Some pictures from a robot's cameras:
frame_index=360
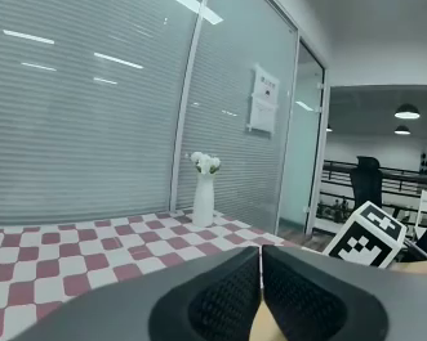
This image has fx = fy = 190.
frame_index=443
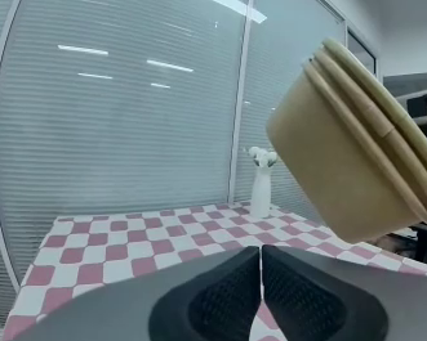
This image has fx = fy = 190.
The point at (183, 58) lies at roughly 0.81 metres from the camera.
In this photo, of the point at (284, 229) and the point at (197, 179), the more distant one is the point at (197, 179).
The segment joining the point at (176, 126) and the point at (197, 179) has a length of 0.28 metres.
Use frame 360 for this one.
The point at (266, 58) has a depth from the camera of 1.29 metres.
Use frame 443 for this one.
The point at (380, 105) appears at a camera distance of 0.06 metres.
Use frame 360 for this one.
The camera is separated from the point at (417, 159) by 2.70 metres.
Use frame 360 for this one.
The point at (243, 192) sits 1.39 metres from the camera.
